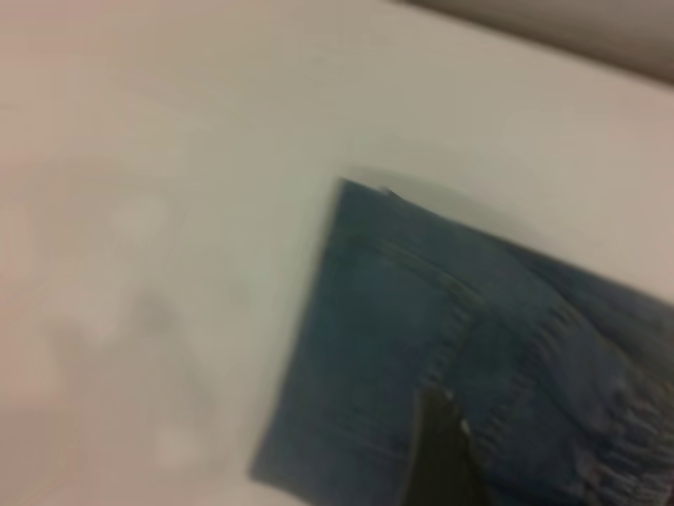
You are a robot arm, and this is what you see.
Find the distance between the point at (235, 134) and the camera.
45.8cm
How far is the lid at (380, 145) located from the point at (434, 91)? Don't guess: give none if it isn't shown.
none
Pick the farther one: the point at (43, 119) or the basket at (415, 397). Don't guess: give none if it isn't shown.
none
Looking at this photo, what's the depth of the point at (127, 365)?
44.8cm
